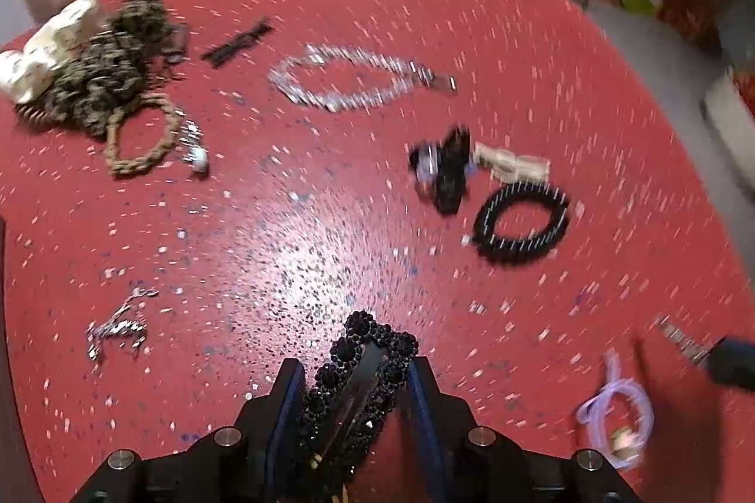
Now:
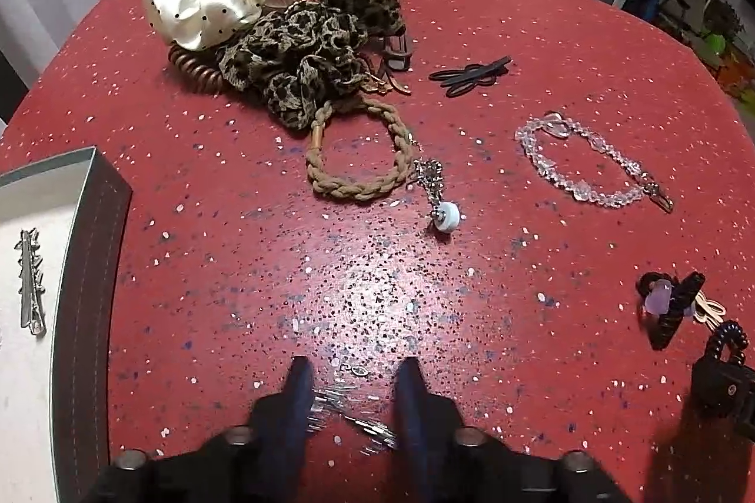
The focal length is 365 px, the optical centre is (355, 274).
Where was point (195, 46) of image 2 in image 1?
[27, 98]
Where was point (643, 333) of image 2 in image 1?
[426, 201]
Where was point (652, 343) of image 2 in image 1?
[438, 208]
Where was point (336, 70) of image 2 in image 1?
[116, 82]
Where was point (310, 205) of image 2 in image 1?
[111, 186]
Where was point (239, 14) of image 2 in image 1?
[51, 63]
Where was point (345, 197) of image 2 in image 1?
[131, 171]
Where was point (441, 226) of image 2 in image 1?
[194, 167]
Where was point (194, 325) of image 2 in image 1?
[51, 297]
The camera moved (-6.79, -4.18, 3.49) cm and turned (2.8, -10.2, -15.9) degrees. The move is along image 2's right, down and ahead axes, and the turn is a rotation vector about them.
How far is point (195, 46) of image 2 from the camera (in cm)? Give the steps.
Match in image 1: (27, 98)
Lens distortion: too large to triangulate
Estimated depth ≈ 15.9 cm
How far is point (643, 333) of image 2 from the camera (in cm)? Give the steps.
Match in image 1: (426, 201)
Lens distortion: too large to triangulate
Estimated depth ≈ 13.5 cm
